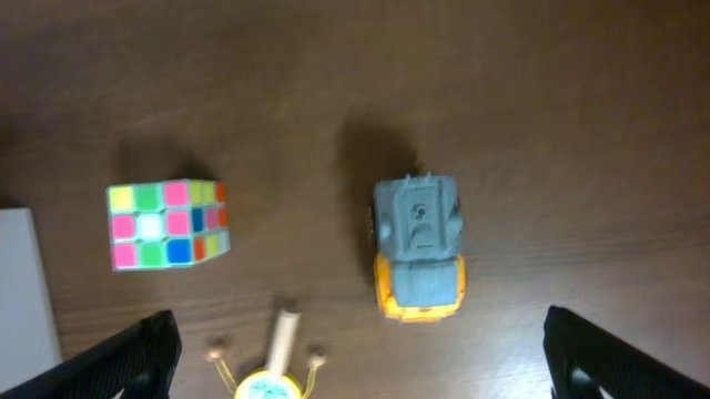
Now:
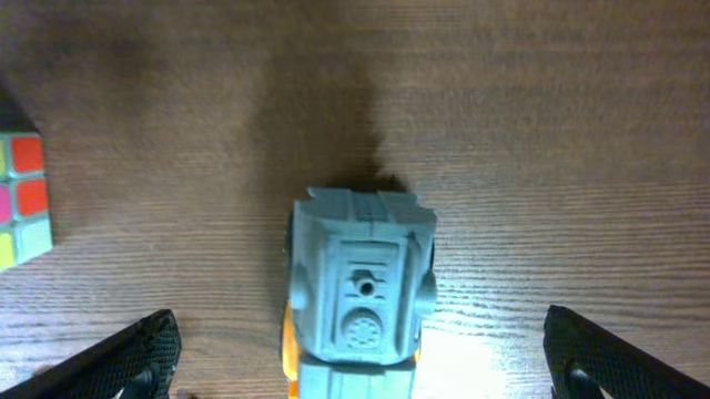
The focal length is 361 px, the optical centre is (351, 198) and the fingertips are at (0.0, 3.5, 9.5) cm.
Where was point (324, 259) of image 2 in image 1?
[397, 201]
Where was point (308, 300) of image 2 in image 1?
[392, 229]
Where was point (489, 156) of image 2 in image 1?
[487, 153]
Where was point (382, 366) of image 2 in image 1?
[438, 260]
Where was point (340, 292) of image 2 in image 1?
[407, 218]
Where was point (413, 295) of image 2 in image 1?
[447, 213]
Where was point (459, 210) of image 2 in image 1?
[474, 189]
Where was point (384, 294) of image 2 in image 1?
[431, 215]
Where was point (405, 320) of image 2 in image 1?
[445, 228]
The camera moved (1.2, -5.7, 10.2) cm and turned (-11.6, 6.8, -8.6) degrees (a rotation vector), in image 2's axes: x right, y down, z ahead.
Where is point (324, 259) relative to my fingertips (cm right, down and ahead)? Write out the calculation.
Same point in image 1: (397, 201)
Lens distortion: small
With the camera's turn undone = (397, 201) rotated by (11.6, -6.8, 8.6) degrees = (359, 131)
Parallax in y = 131 − 259 = -128 px
Pixels from centre = 131 − 198 = -67 px
Depth = (focal length × move down − pixels from centre × move ahead) / parallax = (361 × (-5.7) − (-67) × 10.2) / (-128) = (-2057.7 − (-683.4)) / (-128) = -1374.3 / (-128) = 10.7 cm
Right of the camera = (x − centre x) × depth / focal length = (324 − 351) × 10.7 / 361 = -0.8 cm
Down from the camera = (y − centre y) × depth / focal length = (259 − 198) × 10.7 / 361 = 1.8 cm
From the fingertips = (right, down, depth) − fingertips = (-0.8, 1.8, 10.7) − (0.0, 3.5, 9.5) = (-0.8, -1.7, 1.2) cm
Between the fingers? no
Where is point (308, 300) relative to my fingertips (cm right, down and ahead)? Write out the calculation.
Same point in image 1: (392, 229)
Lens distortion: small
With the camera's turn undone = (392, 229) rotated by (11.6, -6.8, 8.6) degrees = (349, 158)
Parallax in y = 158 − 300 = -142 px
Pixels from centre = 158 − 198 = -40 px
Depth = (focal length × move down − pixels from centre × move ahead) / parallax = (361 × (-5.7) − (-40) × 10.2) / (-142) = (-2057.7 − (-408)) / (-142) = -1649.7 / (-142) = 11.6 cm
Right of the camera = (x − centre x) × depth / focal length = (308 − 351) × 11.6 / 361 = -1.4 cm
Down from the camera = (y − centre y) × depth / focal length = (300 − 198) × 11.6 / 361 = 3.3 cm
From the fingertips = (right, down, depth) − fingertips = (-1.4, 3.3, 11.6) − (0.0, 3.5, 9.5) = (-1.4, -0.2, 2.1) cm
Between the fingers? no
